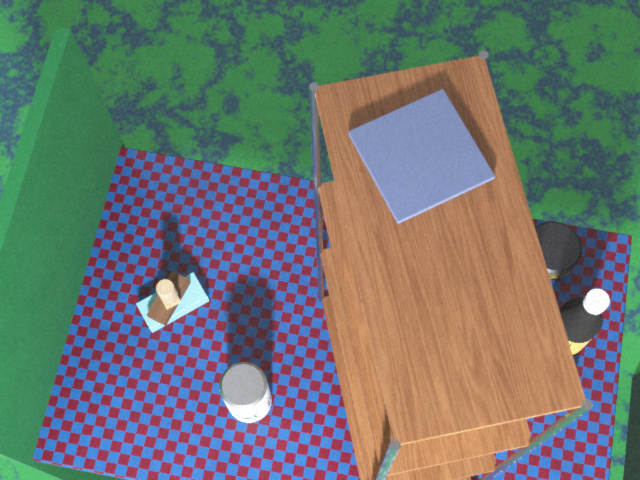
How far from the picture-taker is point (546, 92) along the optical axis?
2676 millimetres

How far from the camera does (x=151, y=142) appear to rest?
8.662 feet

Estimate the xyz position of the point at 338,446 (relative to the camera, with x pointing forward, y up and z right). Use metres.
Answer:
(1.461, -0.304, 0.027)

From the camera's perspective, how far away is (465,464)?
48.05 inches

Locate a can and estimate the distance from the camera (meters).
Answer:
[245, 391], 1.367 meters

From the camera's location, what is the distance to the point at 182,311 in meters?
1.511

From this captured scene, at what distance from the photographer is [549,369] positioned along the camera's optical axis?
0.802 meters

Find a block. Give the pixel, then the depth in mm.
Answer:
(158, 305), 1494 mm

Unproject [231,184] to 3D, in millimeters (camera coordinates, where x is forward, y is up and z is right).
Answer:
(1602, 89, -143)

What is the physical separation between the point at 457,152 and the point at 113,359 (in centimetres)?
82.1

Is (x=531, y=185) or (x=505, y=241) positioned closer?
(x=505, y=241)

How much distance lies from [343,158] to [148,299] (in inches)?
28.55

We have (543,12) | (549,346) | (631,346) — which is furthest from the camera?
(543,12)

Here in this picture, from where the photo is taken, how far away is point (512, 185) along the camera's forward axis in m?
0.856

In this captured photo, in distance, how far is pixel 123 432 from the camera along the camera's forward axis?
147.2cm

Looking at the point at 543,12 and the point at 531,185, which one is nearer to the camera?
the point at 531,185

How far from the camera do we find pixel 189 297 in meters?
1.514

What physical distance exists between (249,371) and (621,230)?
146.9 cm

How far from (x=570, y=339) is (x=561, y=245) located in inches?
7.57
